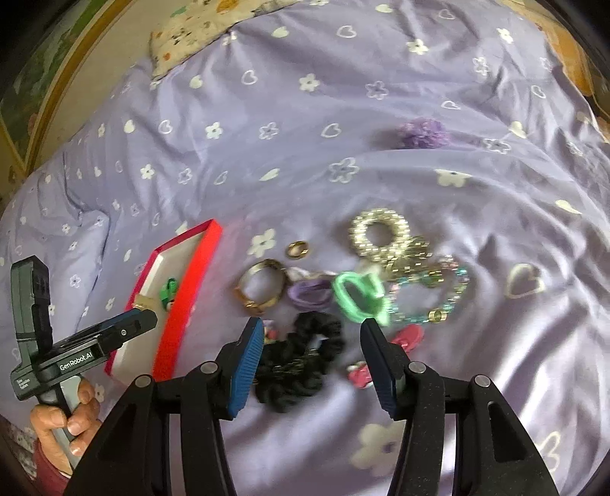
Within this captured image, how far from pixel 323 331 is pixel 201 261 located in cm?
22.4

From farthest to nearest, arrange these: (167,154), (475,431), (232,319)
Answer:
(167,154)
(232,319)
(475,431)

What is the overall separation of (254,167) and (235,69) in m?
0.274

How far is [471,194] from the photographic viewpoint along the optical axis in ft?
0.608

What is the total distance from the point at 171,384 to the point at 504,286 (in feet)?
0.711

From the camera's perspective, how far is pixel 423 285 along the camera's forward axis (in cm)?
17.4

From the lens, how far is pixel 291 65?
1.209ft

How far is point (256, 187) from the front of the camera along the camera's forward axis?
376 mm

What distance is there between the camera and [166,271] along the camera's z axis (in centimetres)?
39.0

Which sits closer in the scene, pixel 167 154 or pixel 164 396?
pixel 164 396

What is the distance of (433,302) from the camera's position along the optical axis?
0.528 ft

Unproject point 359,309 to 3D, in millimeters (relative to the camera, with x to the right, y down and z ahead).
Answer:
(37, 36, 172)

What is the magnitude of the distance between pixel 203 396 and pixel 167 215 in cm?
56.7

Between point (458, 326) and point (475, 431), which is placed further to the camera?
point (458, 326)

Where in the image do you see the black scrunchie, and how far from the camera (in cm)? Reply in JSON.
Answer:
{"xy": [301, 359], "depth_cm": 16.7}

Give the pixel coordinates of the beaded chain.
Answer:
(439,294)

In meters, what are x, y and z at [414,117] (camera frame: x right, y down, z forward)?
(0.182, -0.250, 0.322)

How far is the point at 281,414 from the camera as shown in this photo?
147 millimetres

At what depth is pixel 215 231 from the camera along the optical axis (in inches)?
13.71
